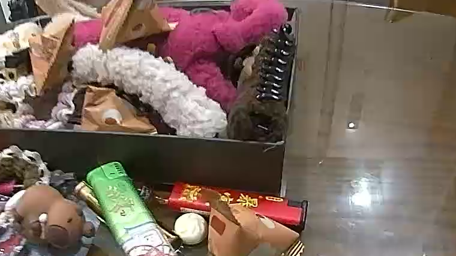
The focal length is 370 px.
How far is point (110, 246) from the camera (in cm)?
20.4
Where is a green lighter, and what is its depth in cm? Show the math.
Location: (129, 219)
Edge pixels: (111, 233), (150, 211)
Size in pixels = sqrt((150 - 111)^2 + (233 - 211)^2) = 45 px
True size ≈ 2.4 cm
Distance = focal length * true size / size in pixels = 370 * 2.4 / 45 = 19.7 cm
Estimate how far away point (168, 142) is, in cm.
20.0
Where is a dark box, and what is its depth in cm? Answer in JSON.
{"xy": [129, 147], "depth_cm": 20.8}
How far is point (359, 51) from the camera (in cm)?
35.9
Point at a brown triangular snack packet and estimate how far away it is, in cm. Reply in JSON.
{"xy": [243, 255], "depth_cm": 15.5}
